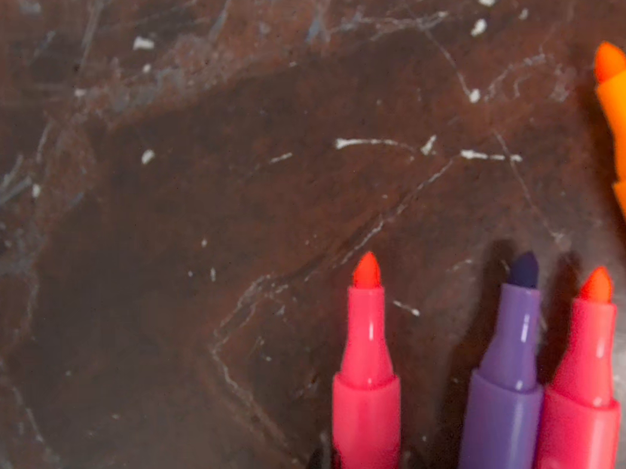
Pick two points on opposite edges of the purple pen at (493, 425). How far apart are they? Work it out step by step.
Actual span: about 1.5 cm
Edges: (464, 421), (538, 432)
Span in pixels = sqrt((538 - 464)^2 + (432 - 421)^2) = 75 px
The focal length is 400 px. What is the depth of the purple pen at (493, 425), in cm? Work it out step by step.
Distance = focal length * actual span / span in pixels = 400 * 1.5 / 75 = 8.0 cm
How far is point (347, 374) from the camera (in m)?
0.09
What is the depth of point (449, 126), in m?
0.09
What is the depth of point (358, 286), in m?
0.09
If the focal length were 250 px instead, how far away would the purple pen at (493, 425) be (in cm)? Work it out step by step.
Distance = focal length * actual span / span in pixels = 250 * 1.5 / 75 = 5.0 cm
